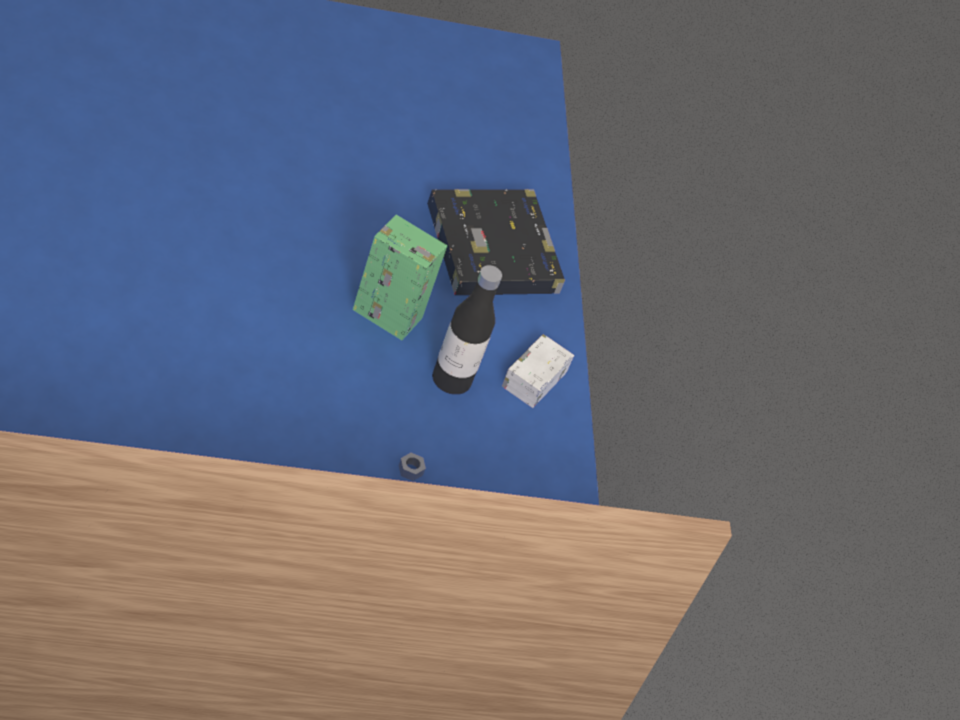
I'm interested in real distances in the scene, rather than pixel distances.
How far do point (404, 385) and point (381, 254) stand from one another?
193 millimetres

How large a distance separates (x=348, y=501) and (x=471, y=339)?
60.7cm

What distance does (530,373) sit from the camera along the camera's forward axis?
9.275 ft

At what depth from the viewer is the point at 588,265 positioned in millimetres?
4013

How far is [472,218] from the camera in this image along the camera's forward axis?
3.01m

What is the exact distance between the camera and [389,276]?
2.79 m

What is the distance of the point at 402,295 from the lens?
2.80m

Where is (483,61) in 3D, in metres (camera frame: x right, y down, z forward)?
(0.006, -0.508, 3.311)

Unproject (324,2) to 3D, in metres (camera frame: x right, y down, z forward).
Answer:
(-0.264, -0.607, 3.307)

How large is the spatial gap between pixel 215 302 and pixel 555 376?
506 mm

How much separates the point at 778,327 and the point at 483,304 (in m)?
1.47

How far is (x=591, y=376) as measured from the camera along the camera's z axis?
3.82 meters

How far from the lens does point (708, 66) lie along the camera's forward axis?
4530 millimetres

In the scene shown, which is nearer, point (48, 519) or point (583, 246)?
point (48, 519)

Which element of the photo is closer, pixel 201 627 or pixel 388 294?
pixel 201 627

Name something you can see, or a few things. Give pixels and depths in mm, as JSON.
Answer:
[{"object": "nut", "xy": [409, 471], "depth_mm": 2690}]

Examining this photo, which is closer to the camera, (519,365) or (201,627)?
(201,627)

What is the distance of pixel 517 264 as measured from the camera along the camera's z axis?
2.98 m
